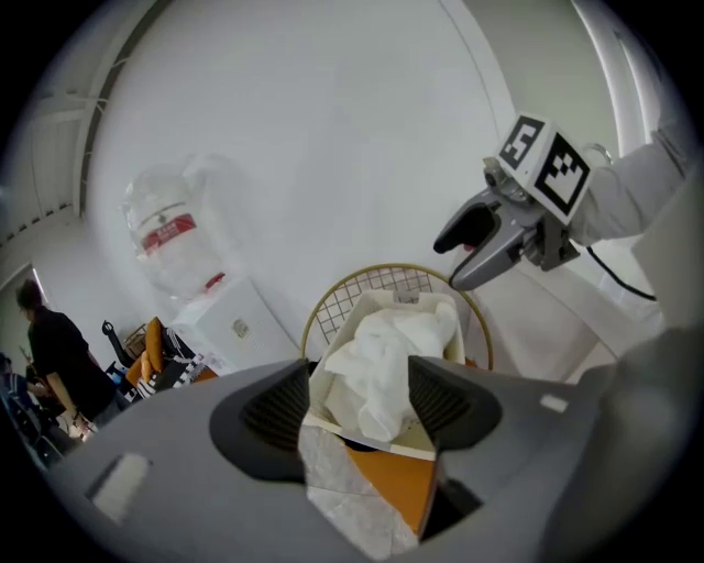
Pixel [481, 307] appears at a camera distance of 0.463 meters.
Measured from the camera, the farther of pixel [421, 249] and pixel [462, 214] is pixel [421, 249].
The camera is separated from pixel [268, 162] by 0.394 meters.
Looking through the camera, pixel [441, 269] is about 0.512 meters away.
